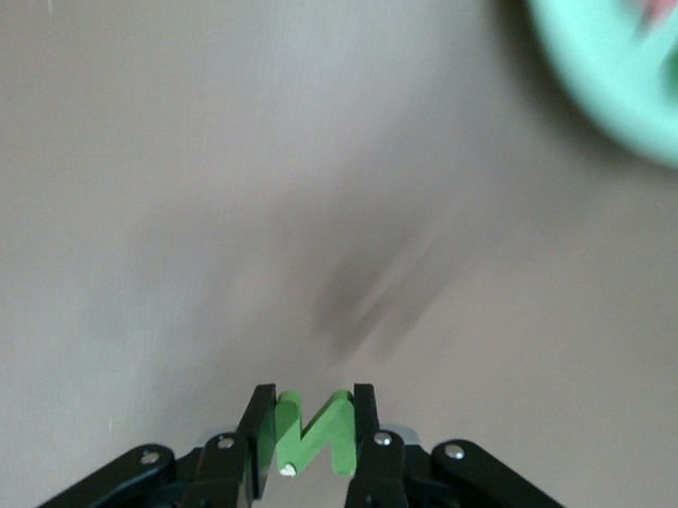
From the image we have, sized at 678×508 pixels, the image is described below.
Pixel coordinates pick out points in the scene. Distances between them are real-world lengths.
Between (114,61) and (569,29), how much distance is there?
183mm

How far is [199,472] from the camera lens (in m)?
0.10

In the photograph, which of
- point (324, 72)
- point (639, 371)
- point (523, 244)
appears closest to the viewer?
point (324, 72)

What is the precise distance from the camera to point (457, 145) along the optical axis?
18.7 centimetres

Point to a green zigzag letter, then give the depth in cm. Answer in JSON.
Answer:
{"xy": [311, 429], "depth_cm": 14.6}

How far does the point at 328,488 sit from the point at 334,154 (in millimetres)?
177

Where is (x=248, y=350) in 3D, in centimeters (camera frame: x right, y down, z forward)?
(-4.4, 4.7, 20.2)

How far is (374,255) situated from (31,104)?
0.524 ft

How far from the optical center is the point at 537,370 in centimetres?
21.7

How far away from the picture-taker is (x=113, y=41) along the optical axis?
168 mm

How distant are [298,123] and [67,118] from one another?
9.7cm

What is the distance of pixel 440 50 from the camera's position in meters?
0.18

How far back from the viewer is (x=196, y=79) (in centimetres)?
17.3

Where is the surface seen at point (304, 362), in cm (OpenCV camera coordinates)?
(-1.7, 5.4, 20.6)

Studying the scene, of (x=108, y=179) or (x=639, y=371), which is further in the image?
(x=639, y=371)

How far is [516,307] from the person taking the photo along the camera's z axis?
0.681ft

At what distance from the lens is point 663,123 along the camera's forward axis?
0.18m

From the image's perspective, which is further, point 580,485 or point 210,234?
point 580,485
